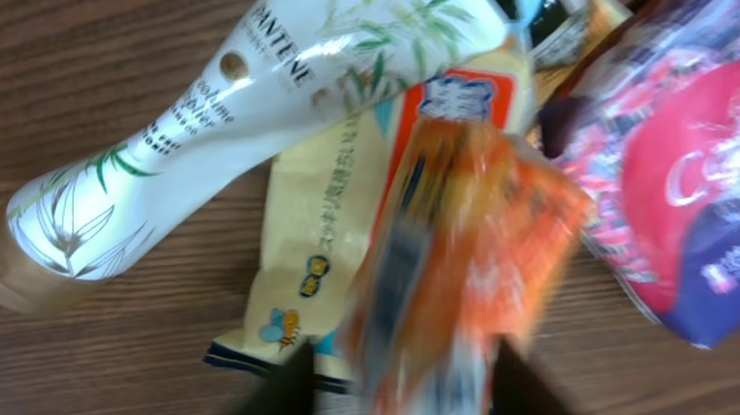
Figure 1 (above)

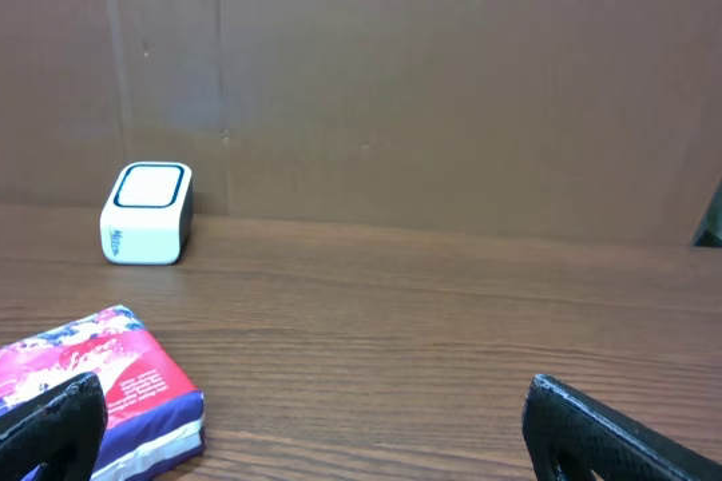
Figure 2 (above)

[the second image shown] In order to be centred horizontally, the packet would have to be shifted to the right.
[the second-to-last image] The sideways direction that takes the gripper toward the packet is right.
